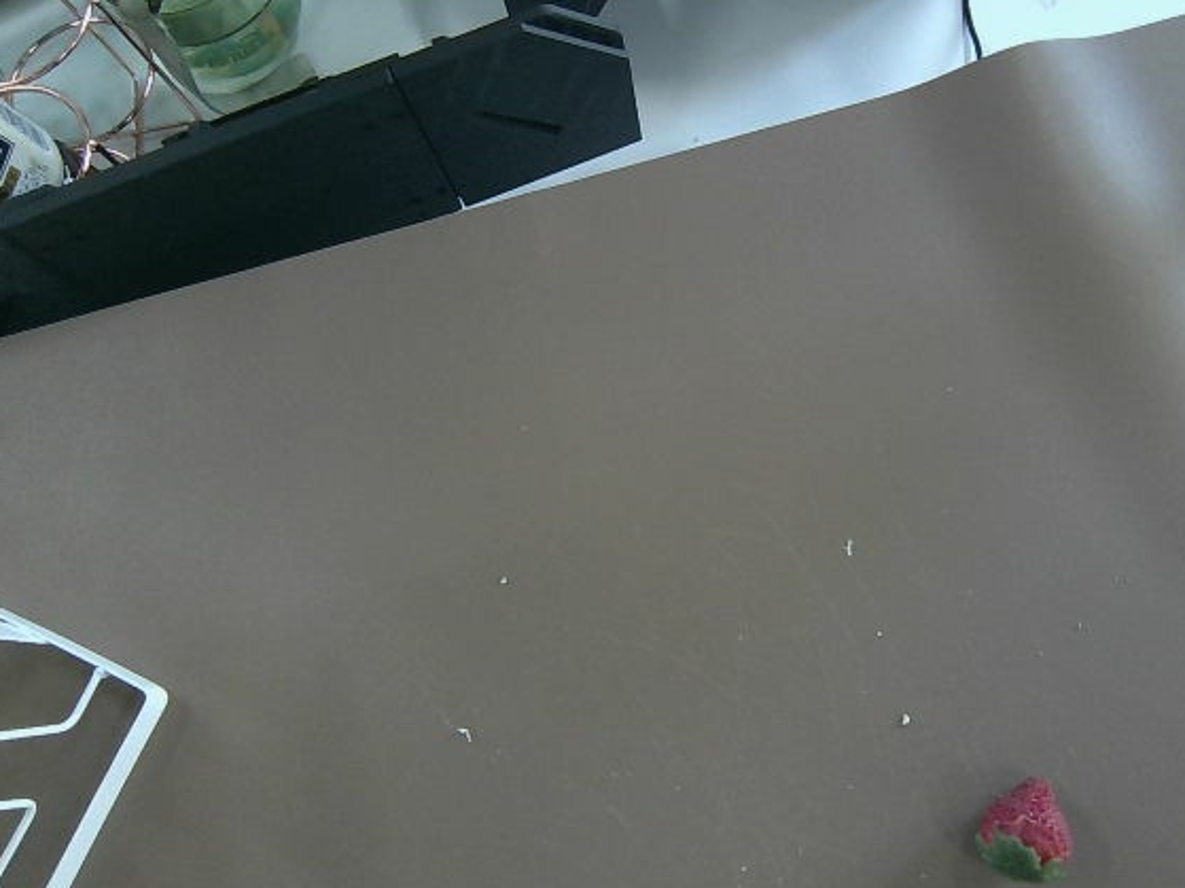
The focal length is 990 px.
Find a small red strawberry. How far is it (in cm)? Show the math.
Pixel: (1024, 842)
Edges: (983, 854), (1064, 819)
Apparent size = sqrt((1064 - 983)^2 + (854 - 819)^2) = 88 px
True size ≈ 3.2 cm
Depth = focal length * true size / apparent size = 990 * 3.2 / 88 = 36.0 cm
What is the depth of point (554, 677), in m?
0.41
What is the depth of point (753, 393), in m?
0.43
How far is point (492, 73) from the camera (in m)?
0.45
